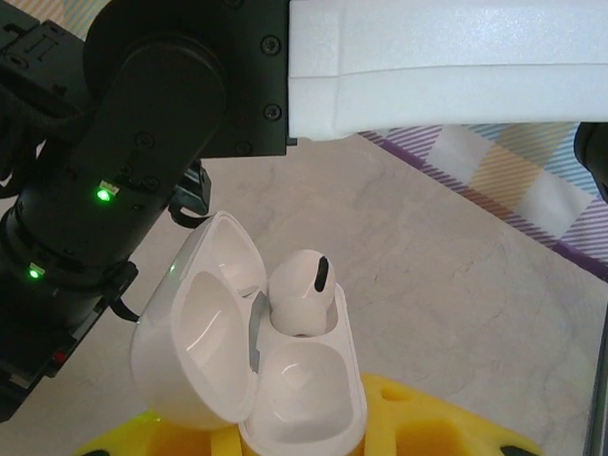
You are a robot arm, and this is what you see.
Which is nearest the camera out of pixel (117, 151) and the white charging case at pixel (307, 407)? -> the white charging case at pixel (307, 407)
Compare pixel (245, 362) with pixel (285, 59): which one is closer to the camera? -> pixel (245, 362)
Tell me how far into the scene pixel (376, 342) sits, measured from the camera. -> 41.5 centimetres
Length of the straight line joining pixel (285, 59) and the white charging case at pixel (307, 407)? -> 10.7 centimetres
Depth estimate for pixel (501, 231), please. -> 66.1 centimetres
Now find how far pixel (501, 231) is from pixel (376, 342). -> 35.3 centimetres
